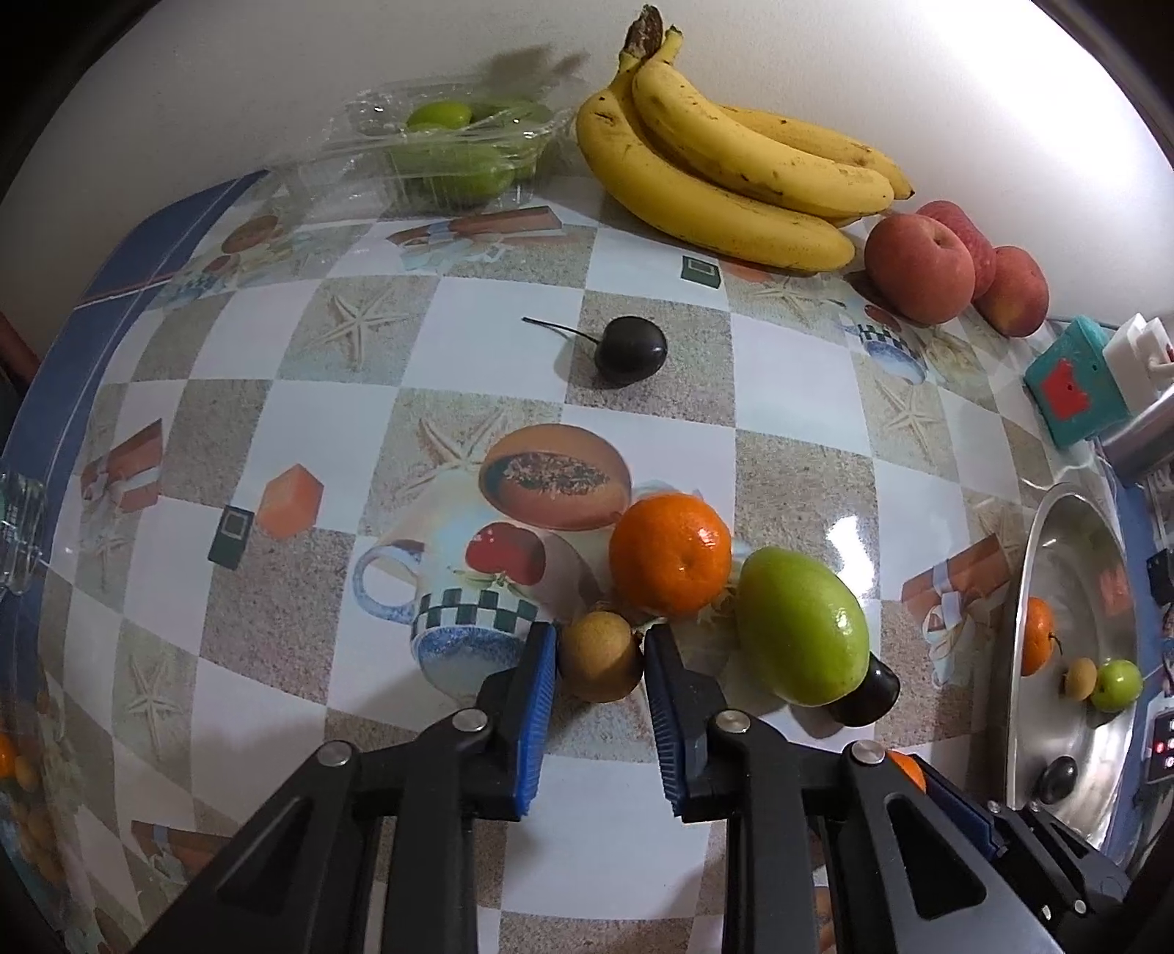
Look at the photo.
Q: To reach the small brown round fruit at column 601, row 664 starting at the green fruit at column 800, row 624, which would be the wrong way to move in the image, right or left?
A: right
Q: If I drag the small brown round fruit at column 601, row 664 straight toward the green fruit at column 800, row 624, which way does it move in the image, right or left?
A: right
